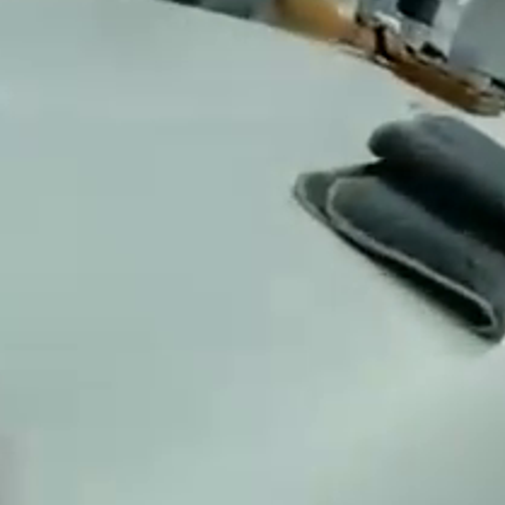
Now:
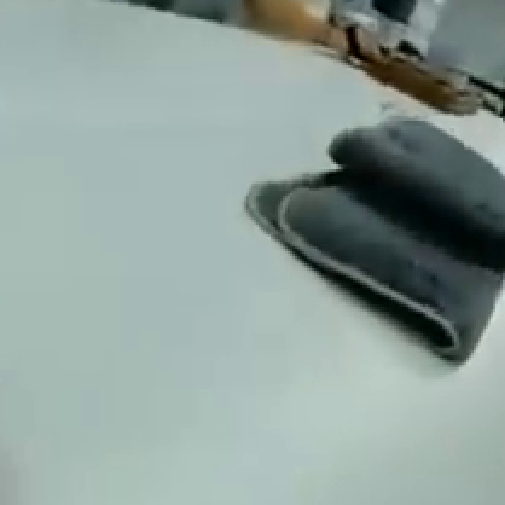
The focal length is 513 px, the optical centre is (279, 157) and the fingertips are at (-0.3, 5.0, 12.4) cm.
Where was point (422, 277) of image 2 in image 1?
[461, 263]
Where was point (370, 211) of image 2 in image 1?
[409, 201]
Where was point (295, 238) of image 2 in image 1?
[343, 223]
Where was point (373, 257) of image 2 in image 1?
[416, 243]
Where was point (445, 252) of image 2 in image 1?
[480, 241]
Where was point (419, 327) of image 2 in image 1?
[459, 308]
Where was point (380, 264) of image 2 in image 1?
[423, 249]
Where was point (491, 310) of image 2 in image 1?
out of view
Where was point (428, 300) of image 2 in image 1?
[468, 284]
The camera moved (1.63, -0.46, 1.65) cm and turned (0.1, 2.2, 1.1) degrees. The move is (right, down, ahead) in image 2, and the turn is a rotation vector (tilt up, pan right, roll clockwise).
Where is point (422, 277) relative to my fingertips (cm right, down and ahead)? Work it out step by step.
Match in image 1: (461, 263)
Lens distortion: too large to triangulate
Depth by eye ≈ 27.8 cm
Right of the camera ≈ 8.1 cm
Down from the camera ≈ 6.8 cm
Offset = (right, down, depth) - fingertips = (8.1, 6.8, 27.8) - (-0.3, 5.0, 12.4) = (8.4, 1.8, 15.4) cm
Between the fingers? no
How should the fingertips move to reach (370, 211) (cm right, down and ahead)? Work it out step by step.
Match in image 1: (409, 201)
Lens distortion: small
Without the rotation = (409, 201) rotated by (-0.1, -2.2, -1.1) degrees = (389, 199)
Disparity in x = 389 - 370 = 19 px
Pixels from centre = 389 - 279 = 110 px
Depth = (focal length * move right - pixels from centre * move ahead) / disparity = (513 * 1.63 - 110 * 1.65) / 19 = (836.19 - 181.5) / 19 = 654.69 / 19 = 34.5 cm
Right of the camera = (x - centre x) * depth / focal length = (370 - 279) * 34.5 / 513 = 6.1 cm
Down from the camera = (y - centre y) * depth / focal length = (211 - 157) * 34.5 / 513 = 3.6 cm
Offset = (right, down, depth) - fingertips = (6.1, 3.6, 34.5) - (-0.3, 5.0, 12.4) = (6.4, -1.4, 22.1) cm
Between the fingers? no
